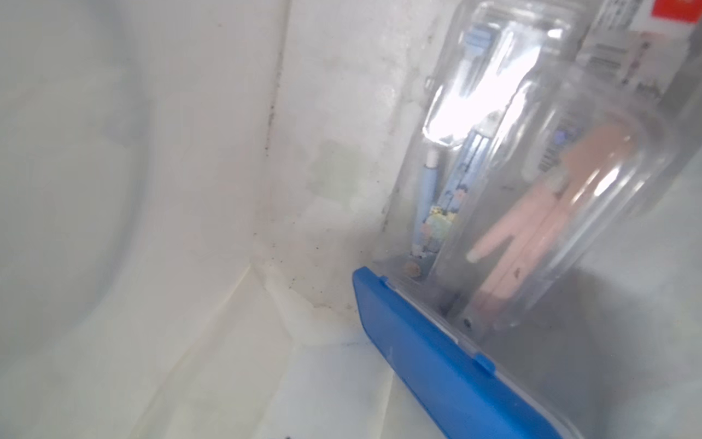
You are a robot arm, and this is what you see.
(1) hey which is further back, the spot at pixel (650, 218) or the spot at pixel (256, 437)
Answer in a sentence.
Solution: The spot at pixel (256, 437) is the farther one.
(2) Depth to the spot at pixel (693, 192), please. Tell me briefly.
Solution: Looks like 0.143 m.
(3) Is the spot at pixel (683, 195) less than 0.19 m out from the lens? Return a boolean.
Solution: True
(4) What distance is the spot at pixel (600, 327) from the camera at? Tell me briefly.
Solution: Depth: 0.167 m.
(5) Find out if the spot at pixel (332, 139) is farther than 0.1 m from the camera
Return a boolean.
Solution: True
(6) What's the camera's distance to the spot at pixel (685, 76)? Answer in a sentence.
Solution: The camera is 0.144 m from the spot at pixel (685, 76).
